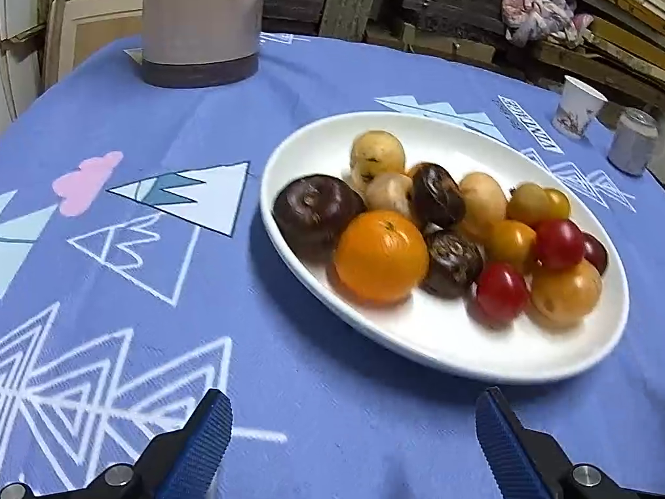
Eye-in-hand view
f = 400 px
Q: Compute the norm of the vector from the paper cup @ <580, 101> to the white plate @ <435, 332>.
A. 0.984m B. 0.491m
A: B.
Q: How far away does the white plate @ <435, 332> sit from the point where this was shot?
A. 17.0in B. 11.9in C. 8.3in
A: C.
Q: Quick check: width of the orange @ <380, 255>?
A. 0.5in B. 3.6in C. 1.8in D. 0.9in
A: C.
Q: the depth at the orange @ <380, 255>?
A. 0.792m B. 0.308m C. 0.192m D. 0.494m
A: C.
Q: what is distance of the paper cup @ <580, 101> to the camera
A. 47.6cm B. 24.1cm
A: A.
